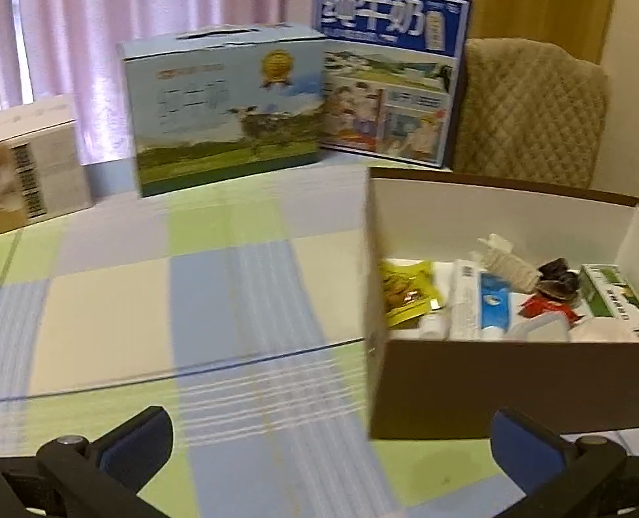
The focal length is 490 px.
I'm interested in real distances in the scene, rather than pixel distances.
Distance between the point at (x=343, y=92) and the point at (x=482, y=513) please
60.9 cm.

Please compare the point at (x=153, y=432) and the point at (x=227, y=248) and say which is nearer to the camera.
The point at (x=153, y=432).

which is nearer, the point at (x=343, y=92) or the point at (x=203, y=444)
The point at (x=203, y=444).

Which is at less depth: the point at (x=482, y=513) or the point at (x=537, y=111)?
The point at (x=482, y=513).

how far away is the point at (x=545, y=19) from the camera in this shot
80.5 cm.

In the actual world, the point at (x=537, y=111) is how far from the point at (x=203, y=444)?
84.6 cm.

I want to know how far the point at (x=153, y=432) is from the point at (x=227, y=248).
45.6 cm.

